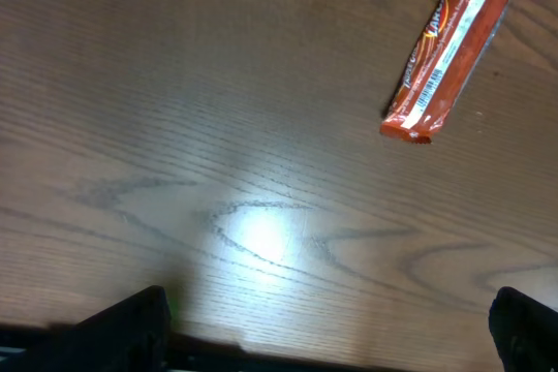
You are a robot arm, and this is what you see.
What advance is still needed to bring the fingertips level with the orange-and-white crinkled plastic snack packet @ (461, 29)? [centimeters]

20.9

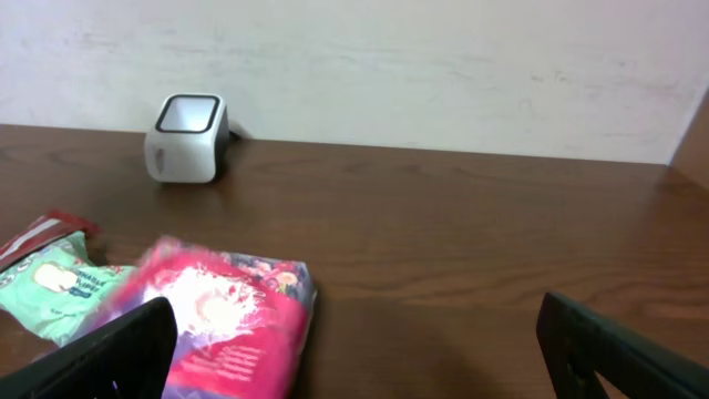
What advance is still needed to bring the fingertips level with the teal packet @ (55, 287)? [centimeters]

13.6

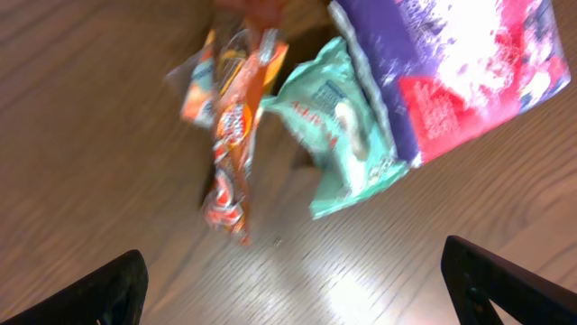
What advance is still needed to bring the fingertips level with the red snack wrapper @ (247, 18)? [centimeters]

12.5

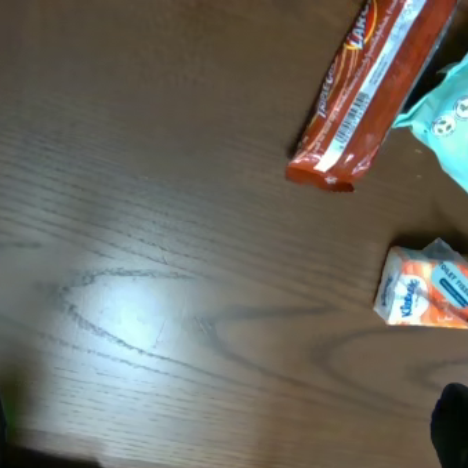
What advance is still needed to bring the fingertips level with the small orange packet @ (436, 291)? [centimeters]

19.8

